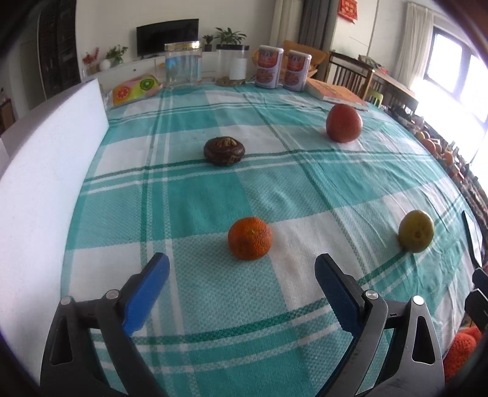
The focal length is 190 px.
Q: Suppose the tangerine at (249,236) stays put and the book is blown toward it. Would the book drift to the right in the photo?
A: no
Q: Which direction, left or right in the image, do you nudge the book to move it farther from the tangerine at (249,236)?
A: right
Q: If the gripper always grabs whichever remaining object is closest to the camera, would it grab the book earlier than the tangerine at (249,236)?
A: no
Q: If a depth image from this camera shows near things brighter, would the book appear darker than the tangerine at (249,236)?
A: yes
